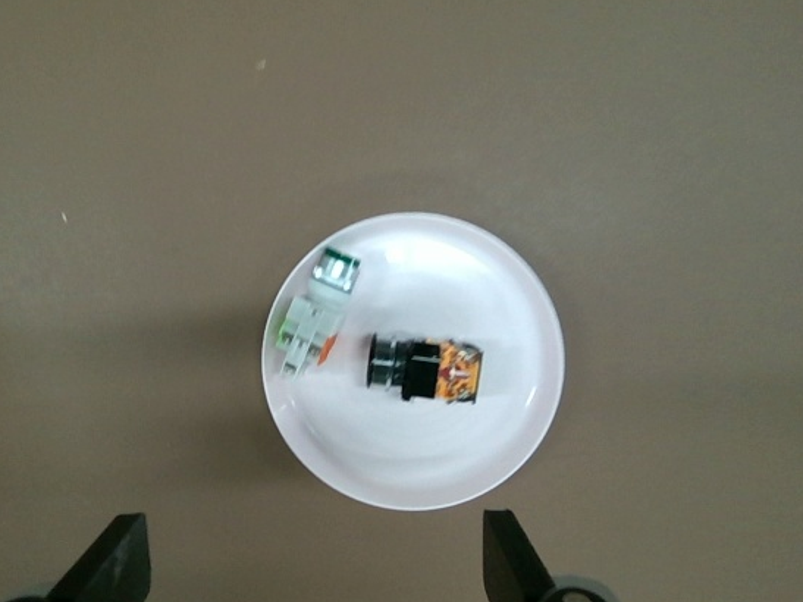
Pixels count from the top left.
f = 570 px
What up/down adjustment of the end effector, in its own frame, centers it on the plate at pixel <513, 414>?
The gripper should go 1.0 inches down.
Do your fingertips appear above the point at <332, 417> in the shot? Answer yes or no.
No.
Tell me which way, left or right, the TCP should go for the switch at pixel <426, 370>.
Hmm, right.
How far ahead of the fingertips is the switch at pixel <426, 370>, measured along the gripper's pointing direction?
Roughly 6.8 inches ahead of the tips.
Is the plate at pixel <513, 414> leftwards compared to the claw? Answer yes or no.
no
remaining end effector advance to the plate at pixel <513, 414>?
The plate at pixel <513, 414> is 7.4 inches ahead.
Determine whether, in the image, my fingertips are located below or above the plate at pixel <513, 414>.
The fingertips appear below the plate at pixel <513, 414> in the image.
